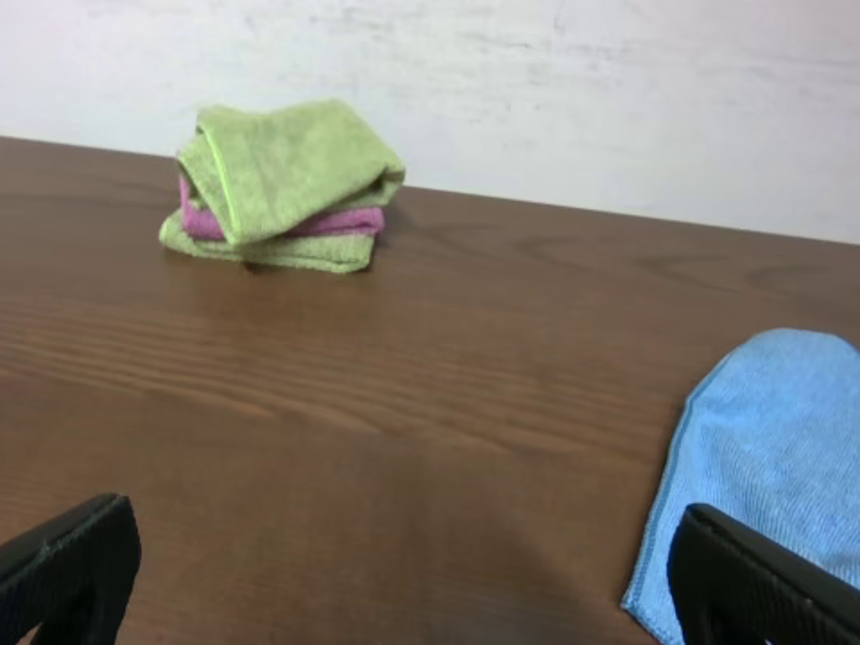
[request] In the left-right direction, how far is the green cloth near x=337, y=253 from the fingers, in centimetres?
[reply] left 5.0 cm
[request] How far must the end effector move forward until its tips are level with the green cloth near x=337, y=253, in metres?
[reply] approx. 0.366 m
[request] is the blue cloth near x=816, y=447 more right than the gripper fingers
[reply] yes
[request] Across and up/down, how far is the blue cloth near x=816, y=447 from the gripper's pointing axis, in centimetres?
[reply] right 25.0 cm, then down 14.7 cm
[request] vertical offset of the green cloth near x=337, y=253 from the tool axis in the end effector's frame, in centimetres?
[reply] down 8.1 cm
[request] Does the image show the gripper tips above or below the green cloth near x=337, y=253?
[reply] below
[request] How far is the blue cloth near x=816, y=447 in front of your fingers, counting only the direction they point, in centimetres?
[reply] approx. 20.8 cm
